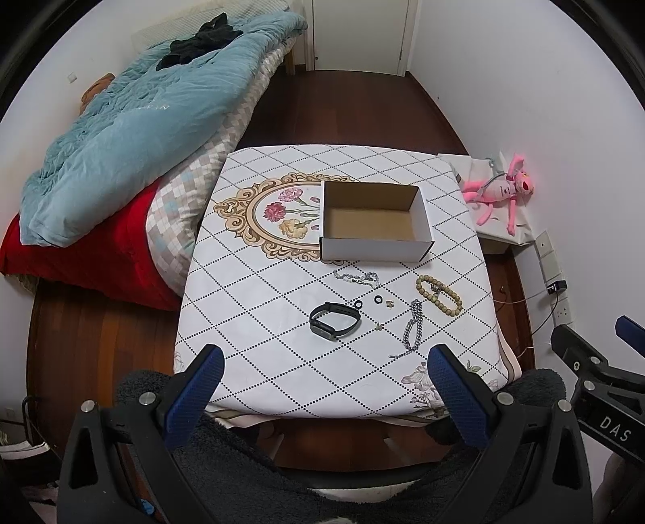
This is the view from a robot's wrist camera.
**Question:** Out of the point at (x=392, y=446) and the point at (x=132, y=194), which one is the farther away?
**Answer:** My answer is the point at (x=392, y=446).

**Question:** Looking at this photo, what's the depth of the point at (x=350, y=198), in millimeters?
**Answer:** I'd estimate 442 mm.

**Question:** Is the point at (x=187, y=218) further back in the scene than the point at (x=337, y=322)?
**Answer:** Yep

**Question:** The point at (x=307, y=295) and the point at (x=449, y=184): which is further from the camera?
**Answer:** Farther: the point at (x=449, y=184)

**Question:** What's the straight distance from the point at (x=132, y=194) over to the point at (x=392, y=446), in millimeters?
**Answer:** 913 mm

